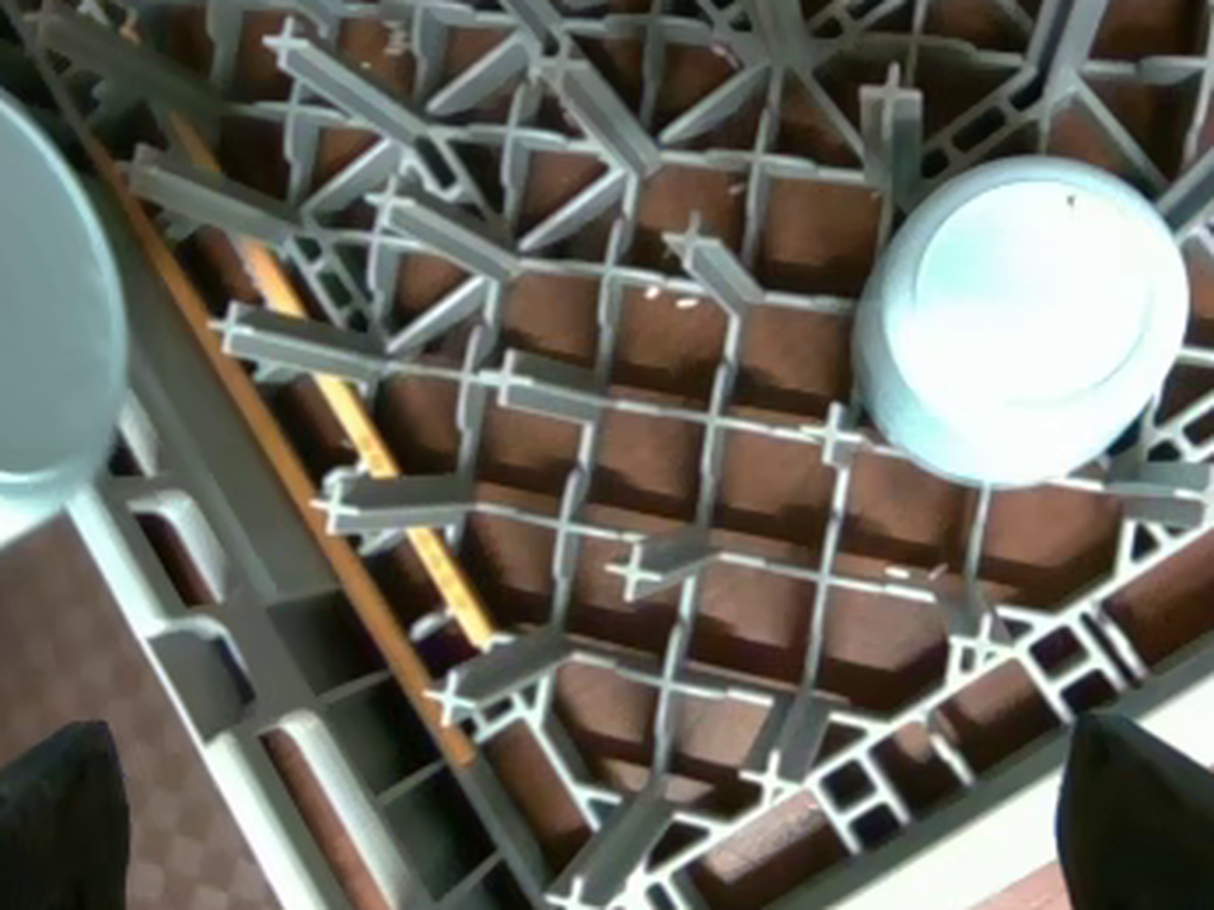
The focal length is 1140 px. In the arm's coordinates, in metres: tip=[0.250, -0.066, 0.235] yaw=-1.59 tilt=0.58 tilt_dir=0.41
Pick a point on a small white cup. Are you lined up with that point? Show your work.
Small white cup: pixel (1019, 320)
Going straight down, the gripper lands at: (821, 603)
Offset right in the picture ≈ 0.046 m
Offset up in the picture ≈ 0.062 m
Picture right, in the arm's axes = (cos(yaw), sin(yaw)) = (cos(-1.59), sin(-1.59)) = (-0.019, -1.000)
Picture up, in the arm's axes = (-sin(yaw), cos(yaw)) = (1.000, -0.019)
Move = offset right × picture right + offset up × picture up = 0.046 × (-0.019, -1.000) + 0.062 × (1.000, -0.019) = (0.061, -0.047) m
Goal = tip + move = (0.250, -0.066) + (0.061, -0.047) = (0.311, -0.113) m
Length of the move = √(0.061² + (-0.047)²) = 0.077 m
Lined up (within 0.02 m)? 0.077 ≥ 0.02, so no
